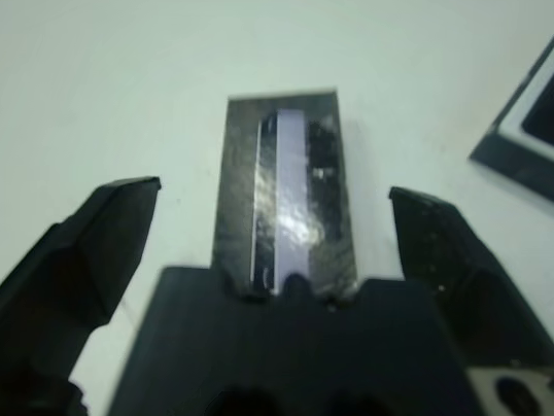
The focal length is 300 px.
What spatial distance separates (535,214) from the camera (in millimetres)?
145

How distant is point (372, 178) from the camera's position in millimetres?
162

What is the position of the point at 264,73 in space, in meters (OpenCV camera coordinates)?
(-0.009, -0.091, 0.209)

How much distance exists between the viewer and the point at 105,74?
0.228 m

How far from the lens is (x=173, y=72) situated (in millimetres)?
221

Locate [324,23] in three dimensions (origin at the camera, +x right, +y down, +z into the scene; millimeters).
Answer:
(35, -134, 225)

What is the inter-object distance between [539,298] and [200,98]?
21.3 centimetres

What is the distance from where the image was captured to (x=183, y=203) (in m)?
0.169

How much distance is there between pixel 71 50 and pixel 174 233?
0.661ft

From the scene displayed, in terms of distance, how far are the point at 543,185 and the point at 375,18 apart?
6.18 inches

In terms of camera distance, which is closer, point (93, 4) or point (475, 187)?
point (475, 187)

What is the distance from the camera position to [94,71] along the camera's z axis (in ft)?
0.759

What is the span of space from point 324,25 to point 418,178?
0.139 m

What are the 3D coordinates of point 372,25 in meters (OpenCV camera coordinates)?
(0.067, -0.128, 0.217)

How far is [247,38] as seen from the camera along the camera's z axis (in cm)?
22.7

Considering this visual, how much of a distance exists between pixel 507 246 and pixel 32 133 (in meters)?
0.291

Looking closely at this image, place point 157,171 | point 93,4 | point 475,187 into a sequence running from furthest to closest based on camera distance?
point 93,4
point 157,171
point 475,187

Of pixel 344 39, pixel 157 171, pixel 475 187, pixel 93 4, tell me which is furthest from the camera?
pixel 93 4

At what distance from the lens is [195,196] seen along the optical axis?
17.1cm

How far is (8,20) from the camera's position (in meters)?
0.289

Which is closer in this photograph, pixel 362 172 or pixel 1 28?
pixel 362 172

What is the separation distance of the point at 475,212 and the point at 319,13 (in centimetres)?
18.0
